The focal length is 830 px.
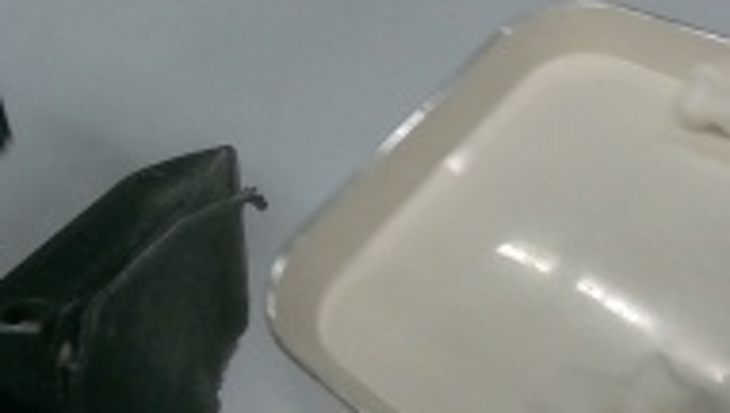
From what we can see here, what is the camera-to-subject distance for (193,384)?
84mm

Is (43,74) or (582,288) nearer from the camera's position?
(582,288)

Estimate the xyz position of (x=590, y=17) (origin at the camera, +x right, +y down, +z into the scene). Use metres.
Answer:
(0.075, -0.063, 0.266)

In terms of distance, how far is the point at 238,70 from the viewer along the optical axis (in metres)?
0.346

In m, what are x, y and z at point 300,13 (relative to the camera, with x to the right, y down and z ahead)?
(-0.027, -0.082, 0.357)

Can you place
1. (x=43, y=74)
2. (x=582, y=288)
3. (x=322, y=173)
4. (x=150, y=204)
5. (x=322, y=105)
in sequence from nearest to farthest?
(x=150, y=204), (x=582, y=288), (x=322, y=173), (x=322, y=105), (x=43, y=74)

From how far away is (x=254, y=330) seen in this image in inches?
10.19

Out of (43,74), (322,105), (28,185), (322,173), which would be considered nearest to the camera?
(322,173)

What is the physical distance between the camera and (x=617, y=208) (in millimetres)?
233

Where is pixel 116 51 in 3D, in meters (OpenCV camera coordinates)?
(-0.109, -0.070, 0.389)

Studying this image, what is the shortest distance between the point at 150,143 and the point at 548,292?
178mm

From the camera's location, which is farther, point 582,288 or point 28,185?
point 28,185

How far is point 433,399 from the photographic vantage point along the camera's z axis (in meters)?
0.220

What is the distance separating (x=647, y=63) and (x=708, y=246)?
0.073 metres

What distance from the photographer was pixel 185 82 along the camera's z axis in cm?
35.4

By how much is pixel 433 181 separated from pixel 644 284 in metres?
0.078

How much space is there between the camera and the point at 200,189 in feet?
0.281

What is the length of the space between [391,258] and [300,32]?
0.435 feet

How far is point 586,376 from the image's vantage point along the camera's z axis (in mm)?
205

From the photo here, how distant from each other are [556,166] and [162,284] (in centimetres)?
19.1

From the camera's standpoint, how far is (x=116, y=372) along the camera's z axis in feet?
0.232

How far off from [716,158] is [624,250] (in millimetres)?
41
